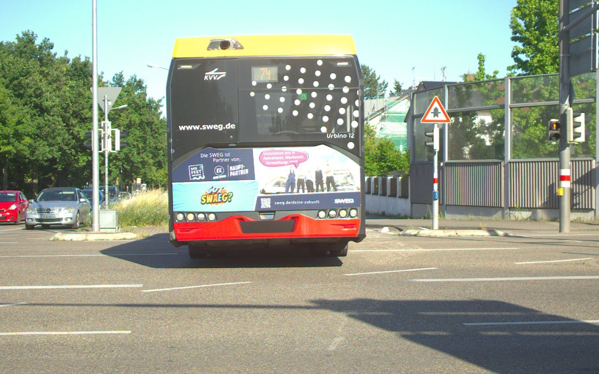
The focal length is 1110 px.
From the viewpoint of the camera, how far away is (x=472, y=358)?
8.58 metres

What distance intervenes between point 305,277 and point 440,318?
11.6 feet

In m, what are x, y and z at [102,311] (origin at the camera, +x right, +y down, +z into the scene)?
(-1.95, 1.23, 11.02)

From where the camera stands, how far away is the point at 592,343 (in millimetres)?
9237

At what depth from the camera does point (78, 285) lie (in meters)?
13.2

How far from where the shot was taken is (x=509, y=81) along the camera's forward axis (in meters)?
43.9

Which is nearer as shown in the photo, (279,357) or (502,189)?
(279,357)

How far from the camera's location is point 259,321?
34.2 feet

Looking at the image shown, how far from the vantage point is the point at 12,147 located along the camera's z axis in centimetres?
7819

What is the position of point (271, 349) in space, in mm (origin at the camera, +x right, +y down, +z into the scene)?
(-230, 1310, 9058)

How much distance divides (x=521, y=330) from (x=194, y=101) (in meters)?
5.71

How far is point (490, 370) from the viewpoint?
8128 mm

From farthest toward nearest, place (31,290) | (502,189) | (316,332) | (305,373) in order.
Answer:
(502,189) → (31,290) → (316,332) → (305,373)

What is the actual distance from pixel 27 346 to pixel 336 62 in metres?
6.12

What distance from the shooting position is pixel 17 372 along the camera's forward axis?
813 centimetres

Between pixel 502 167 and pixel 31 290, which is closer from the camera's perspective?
pixel 31 290

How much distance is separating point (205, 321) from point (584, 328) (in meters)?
3.46

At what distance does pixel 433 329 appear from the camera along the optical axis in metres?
9.92

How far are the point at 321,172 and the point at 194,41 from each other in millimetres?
2295

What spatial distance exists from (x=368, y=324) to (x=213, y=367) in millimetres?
2271

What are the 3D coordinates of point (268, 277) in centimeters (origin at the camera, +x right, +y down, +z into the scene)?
(-39, 112, 1394)

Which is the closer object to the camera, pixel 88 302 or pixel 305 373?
pixel 305 373

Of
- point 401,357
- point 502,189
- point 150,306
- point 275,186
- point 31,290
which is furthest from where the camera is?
point 502,189
